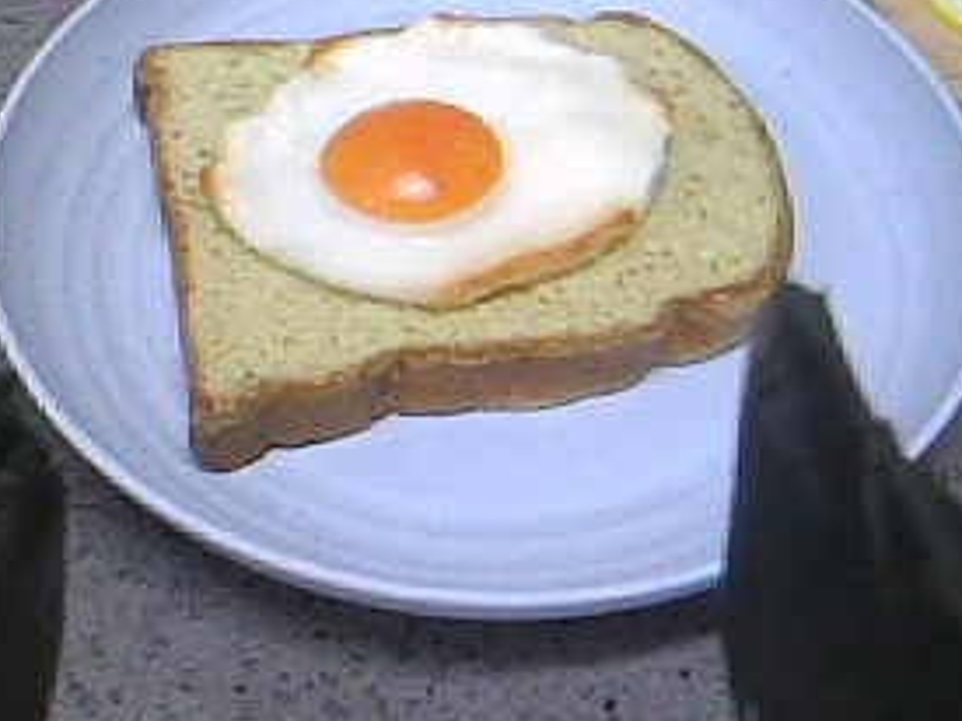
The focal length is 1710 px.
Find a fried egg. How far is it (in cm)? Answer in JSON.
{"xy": [453, 159], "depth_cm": 37.9}
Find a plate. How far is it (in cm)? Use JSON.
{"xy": [585, 509], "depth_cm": 35.1}
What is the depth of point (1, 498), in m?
0.102
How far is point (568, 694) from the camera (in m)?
0.326
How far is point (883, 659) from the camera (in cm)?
9.4
